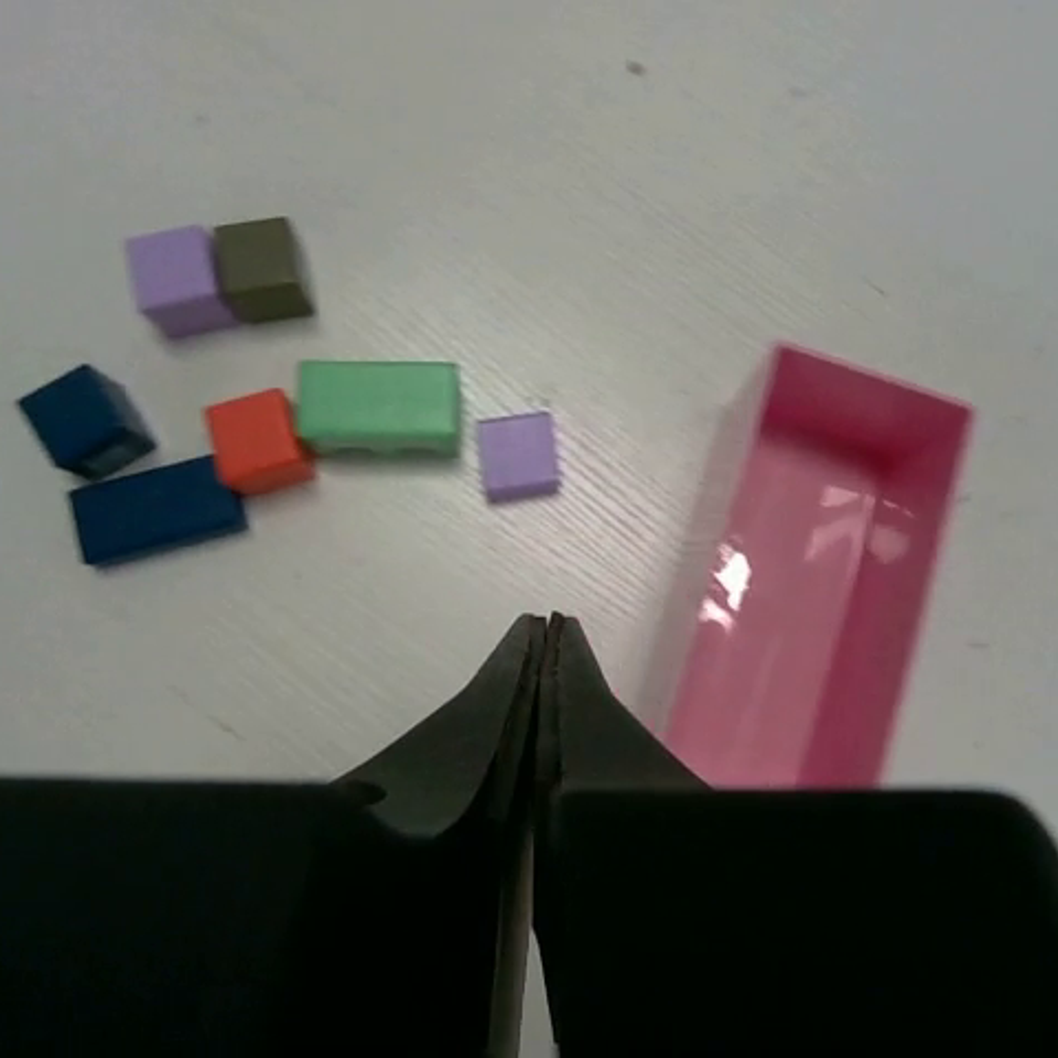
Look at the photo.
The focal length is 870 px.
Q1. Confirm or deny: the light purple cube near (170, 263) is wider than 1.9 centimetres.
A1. yes

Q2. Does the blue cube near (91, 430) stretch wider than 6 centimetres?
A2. no

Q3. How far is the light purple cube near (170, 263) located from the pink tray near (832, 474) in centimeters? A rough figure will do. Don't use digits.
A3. twenty-seven centimetres

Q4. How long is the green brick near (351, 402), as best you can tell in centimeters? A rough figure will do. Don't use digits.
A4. six centimetres

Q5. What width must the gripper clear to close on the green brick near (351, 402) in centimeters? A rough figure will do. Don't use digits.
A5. three centimetres

